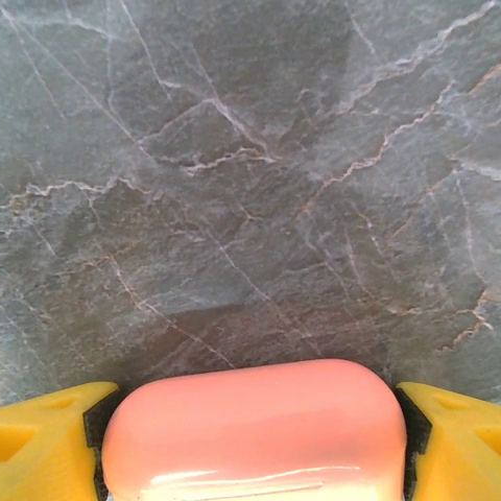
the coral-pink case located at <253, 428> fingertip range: 2.1 cm.
